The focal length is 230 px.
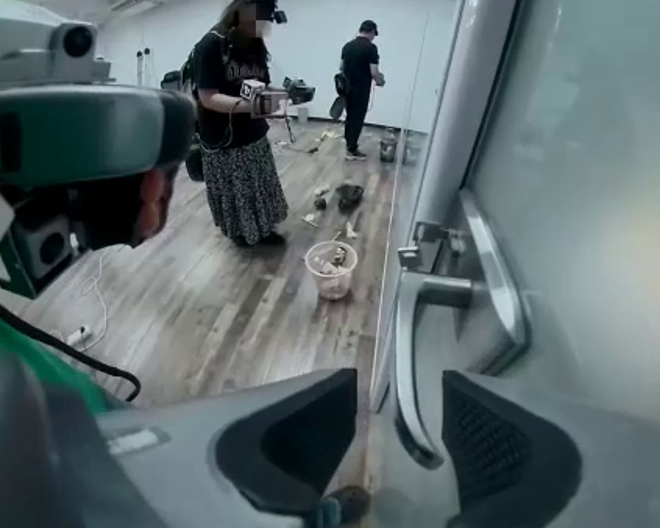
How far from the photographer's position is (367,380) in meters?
1.013

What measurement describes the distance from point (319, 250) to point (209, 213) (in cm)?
128.7

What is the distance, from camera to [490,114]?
0.149 metres

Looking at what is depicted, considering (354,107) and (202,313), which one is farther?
(354,107)

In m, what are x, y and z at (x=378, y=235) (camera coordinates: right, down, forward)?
(0.338, -0.206, 1.652)

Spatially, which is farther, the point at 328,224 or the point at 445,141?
the point at 328,224

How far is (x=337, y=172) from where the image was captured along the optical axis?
2.374m

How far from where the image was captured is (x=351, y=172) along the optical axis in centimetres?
237.6

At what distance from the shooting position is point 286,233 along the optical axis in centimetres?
174.7

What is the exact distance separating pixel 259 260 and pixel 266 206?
1.121 feet

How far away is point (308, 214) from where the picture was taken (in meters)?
1.879

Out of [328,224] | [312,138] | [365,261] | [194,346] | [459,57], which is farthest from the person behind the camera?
[312,138]

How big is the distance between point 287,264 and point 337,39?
11.635ft

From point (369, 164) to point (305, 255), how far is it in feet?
4.970

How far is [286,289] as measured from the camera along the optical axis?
55.50 inches

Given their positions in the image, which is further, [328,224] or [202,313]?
[328,224]

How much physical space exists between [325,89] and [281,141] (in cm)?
125.1

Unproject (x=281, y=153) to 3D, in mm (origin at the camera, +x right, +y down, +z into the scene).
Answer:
(-636, -1319, 2805)

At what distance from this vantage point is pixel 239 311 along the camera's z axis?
4.419 ft

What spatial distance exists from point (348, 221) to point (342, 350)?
1004 millimetres

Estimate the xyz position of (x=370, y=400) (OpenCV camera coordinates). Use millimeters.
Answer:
(143, 575, 916)

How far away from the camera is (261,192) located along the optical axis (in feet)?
4.894

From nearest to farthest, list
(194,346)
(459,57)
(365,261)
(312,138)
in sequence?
(459,57) → (194,346) → (365,261) → (312,138)
